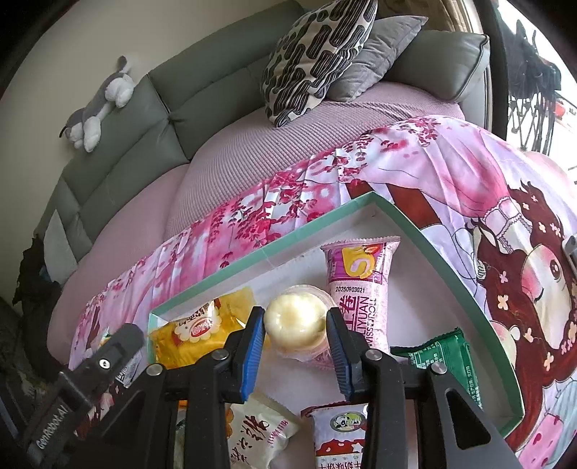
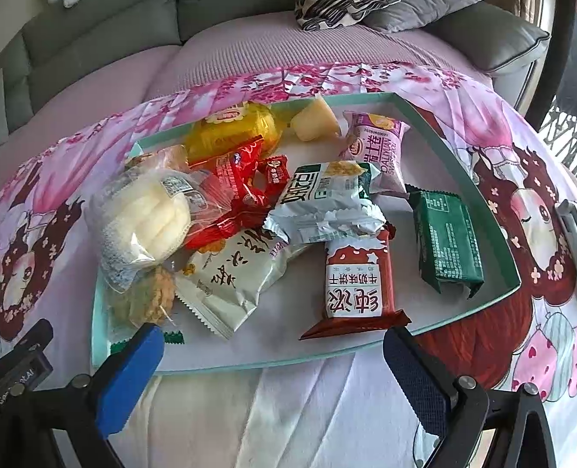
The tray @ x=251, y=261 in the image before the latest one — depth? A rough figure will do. ~21 cm
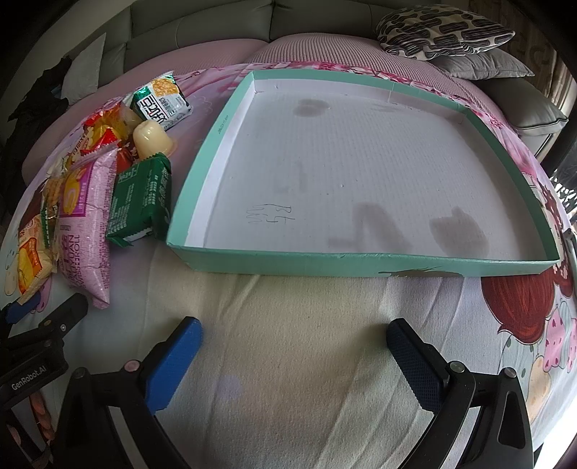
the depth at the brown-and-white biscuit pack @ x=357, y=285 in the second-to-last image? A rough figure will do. ~14 cm
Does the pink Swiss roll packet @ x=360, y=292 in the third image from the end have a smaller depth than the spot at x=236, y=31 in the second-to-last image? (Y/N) Y
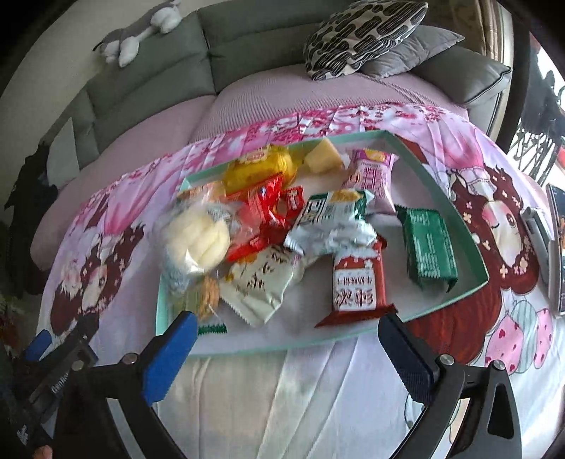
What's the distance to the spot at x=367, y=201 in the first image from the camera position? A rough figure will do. ~20 cm
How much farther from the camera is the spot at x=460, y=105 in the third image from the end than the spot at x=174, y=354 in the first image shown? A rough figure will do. 13 cm
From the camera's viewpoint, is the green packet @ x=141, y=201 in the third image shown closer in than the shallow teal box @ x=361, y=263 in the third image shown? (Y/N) N
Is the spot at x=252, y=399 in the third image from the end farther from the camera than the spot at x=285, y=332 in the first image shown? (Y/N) Y
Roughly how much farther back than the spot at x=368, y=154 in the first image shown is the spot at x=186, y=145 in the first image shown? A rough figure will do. ~49 cm
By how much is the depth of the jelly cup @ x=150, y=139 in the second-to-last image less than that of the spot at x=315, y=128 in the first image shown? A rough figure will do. 23 cm
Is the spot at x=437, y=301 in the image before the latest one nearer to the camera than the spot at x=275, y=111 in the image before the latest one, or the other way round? the spot at x=437, y=301 in the image before the latest one
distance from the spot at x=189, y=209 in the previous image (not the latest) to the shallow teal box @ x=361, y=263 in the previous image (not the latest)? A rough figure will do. ~9 cm
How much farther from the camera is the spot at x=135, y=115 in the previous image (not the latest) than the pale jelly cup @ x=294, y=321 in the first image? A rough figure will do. 6 cm
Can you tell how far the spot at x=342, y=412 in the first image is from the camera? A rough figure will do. ~11 cm
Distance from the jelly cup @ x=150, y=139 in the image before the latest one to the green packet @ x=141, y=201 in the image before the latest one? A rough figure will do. ~8 cm
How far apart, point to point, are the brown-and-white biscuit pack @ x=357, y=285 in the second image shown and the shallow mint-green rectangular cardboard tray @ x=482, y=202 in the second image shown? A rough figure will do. ~12 cm
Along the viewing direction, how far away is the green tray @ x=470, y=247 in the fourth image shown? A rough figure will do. ~14 cm
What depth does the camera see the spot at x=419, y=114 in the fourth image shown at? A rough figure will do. ~30 cm
